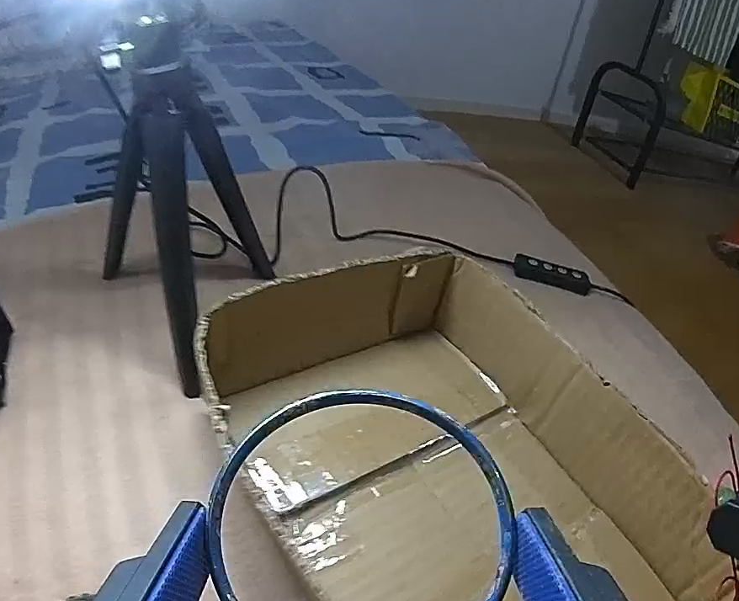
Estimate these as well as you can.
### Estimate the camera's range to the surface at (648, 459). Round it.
23 centimeters

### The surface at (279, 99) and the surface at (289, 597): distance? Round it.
69 centimeters

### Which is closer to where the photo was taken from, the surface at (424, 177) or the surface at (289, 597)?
the surface at (289, 597)

